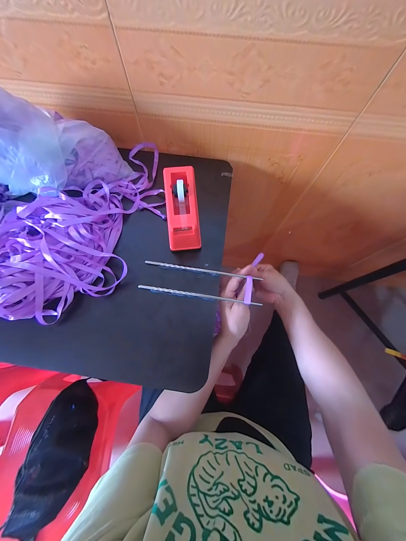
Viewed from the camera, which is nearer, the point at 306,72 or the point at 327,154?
the point at 306,72

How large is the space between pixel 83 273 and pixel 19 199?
10.24 inches

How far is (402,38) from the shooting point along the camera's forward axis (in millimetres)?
271

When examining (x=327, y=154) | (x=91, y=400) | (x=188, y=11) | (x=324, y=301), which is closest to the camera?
(x=188, y=11)

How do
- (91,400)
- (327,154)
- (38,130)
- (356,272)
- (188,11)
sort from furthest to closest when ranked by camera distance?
(356,272), (91,400), (327,154), (38,130), (188,11)

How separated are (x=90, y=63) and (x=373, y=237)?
1045mm

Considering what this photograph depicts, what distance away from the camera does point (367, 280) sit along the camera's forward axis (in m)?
0.812

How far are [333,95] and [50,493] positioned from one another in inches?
39.50

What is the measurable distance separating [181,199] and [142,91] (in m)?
0.250

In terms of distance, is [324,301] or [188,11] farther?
[324,301]

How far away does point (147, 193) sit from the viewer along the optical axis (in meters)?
0.411

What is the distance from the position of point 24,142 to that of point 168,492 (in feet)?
1.715

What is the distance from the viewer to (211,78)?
339 mm

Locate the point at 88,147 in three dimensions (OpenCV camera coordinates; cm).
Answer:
(-22.2, -23.7, 35.7)

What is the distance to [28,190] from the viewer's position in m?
0.370

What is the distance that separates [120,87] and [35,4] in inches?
5.30

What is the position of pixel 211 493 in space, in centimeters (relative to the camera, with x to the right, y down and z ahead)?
(0.9, 24.6, 20.4)

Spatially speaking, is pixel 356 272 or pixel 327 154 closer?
pixel 327 154

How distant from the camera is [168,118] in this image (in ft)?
1.355

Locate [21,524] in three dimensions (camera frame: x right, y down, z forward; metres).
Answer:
(-0.372, 0.522, 0.380)

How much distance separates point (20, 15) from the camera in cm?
30.2

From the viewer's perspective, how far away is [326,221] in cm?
64.8

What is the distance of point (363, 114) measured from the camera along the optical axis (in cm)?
35.8
